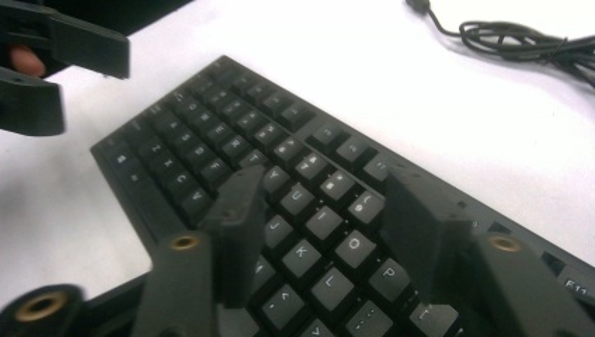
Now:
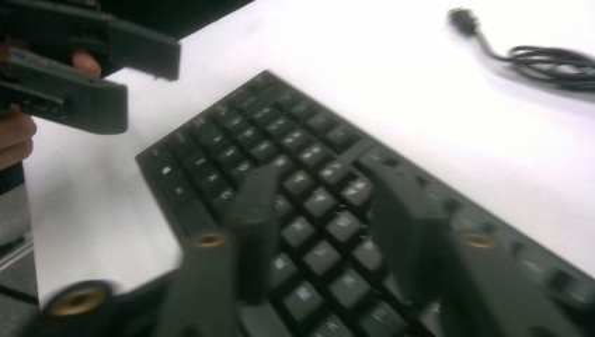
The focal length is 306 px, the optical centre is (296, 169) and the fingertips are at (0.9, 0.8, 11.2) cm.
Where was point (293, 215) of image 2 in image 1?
[270, 214]
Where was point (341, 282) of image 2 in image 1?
[323, 284]
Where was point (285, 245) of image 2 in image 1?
[263, 246]
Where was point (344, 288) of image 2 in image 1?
[326, 289]
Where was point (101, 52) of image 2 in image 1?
[44, 49]
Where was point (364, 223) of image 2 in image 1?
[346, 219]
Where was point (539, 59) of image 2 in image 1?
[486, 33]
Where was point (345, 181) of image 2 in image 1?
[324, 175]
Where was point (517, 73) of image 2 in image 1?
[466, 47]
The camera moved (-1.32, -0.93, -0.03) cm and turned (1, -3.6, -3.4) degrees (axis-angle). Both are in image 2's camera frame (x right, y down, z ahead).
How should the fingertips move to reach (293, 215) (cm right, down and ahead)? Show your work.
In image 1: (270, 214)
Lens distortion: small
With the camera's turn undone = (270, 214) rotated by (-1, 3.6, 3.4) degrees = (286, 218)
Disparity in x = 286 - 293 = -7 px, too small to triangulate
Estimated depth ≈ 15.9 cm
Right of the camera = (x - centre x) × depth / focal length = (293 - 296) × 15.9 / 306 = -0.2 cm
Down from the camera = (y - centre y) × depth / focal length = (215 - 169) × 15.9 / 306 = 2.4 cm
From the fingertips = (right, down, depth) - fingertips = (-0.2, 2.4, 15.9) - (0.9, 0.8, 11.2) = (-1.1, 1.6, 4.7) cm
Is that point where the fingertips would close? no
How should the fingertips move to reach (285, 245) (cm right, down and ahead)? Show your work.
In image 1: (263, 246)
Lens distortion: small
With the camera's turn undone = (263, 246) rotated by (-1, 3.6, 3.4) degrees = (278, 250)
Disparity in x = 278 - 285 = -7 px, too small to triangulate
Estimated depth ≈ 15.2 cm
Right of the camera = (x - centre x) × depth / focal length = (285 - 296) × 15.2 / 306 = -0.5 cm
Down from the camera = (y - centre y) × depth / focal length = (245 - 169) × 15.2 / 306 = 3.8 cm
From the fingertips = (right, down, depth) - fingertips = (-0.5, 3.8, 15.2) - (0.9, 0.8, 11.2) = (-1.4, 3.0, 4.0) cm
Is that point where the fingertips would close? no
